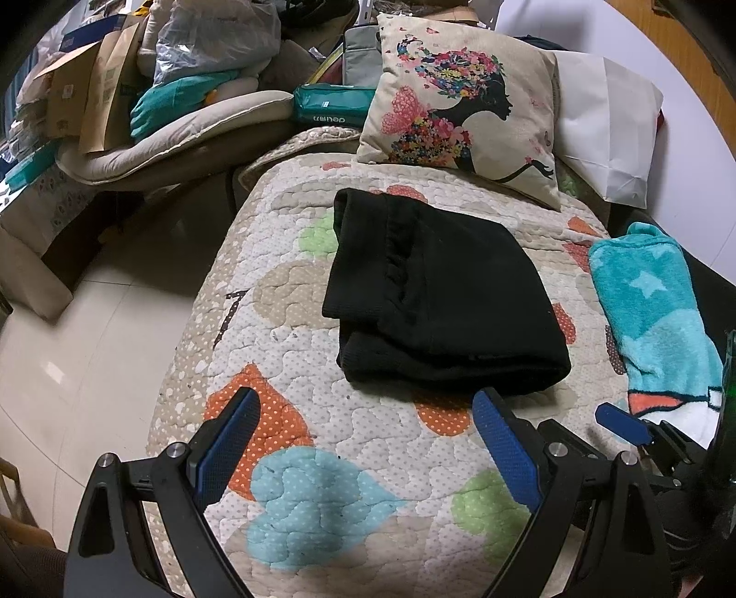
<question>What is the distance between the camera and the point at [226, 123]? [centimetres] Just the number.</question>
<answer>36.6</answer>
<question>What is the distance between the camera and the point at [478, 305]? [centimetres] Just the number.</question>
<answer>19.0</answer>
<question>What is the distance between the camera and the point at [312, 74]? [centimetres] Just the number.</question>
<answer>56.9</answer>
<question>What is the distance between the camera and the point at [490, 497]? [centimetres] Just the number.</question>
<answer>15.3</answer>
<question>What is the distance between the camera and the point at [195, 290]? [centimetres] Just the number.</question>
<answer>67.1</answer>
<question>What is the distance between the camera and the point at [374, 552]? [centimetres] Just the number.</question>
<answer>12.7</answer>
